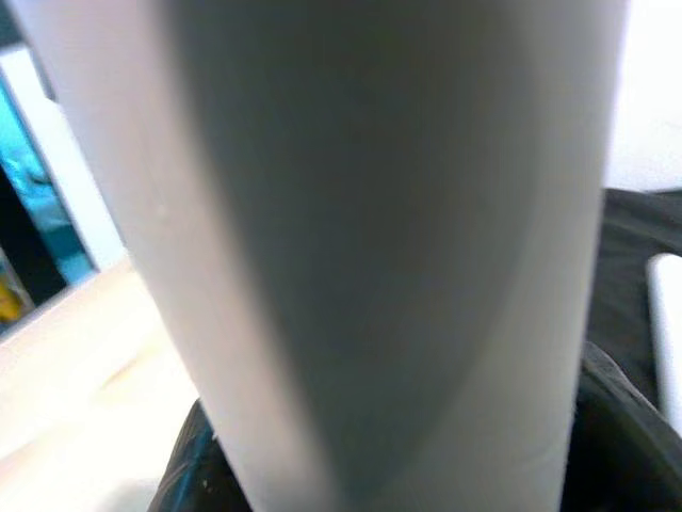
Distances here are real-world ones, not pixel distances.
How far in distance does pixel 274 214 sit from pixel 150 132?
0.014m

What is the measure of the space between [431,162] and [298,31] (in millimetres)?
15

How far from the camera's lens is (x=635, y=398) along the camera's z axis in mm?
61

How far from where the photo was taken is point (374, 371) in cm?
4.6

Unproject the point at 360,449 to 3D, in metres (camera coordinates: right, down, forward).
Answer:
(0.002, 0.024, 0.051)

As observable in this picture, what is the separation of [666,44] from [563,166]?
0.529 meters

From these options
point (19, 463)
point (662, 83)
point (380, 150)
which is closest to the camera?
point (380, 150)

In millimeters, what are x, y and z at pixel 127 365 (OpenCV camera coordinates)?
(-157, 84, 312)

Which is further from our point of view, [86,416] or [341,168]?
[86,416]

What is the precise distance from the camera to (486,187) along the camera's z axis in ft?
0.132

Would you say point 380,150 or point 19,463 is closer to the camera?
point 380,150

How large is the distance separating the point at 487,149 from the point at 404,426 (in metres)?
0.032

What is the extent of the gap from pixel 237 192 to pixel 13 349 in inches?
14.56

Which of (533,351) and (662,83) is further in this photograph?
(662,83)

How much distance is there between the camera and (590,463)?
2.43 inches

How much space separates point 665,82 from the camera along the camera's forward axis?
43.9cm

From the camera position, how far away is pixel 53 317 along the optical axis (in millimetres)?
351

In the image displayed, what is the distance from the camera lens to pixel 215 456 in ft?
0.199

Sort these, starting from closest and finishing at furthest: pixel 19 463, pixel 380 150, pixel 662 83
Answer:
pixel 380 150 < pixel 19 463 < pixel 662 83

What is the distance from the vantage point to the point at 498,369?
0.050 metres

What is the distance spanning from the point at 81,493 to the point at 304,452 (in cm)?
24.9

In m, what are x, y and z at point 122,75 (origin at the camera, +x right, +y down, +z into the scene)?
(-0.020, -0.016, 0.039)

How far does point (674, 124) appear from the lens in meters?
0.447
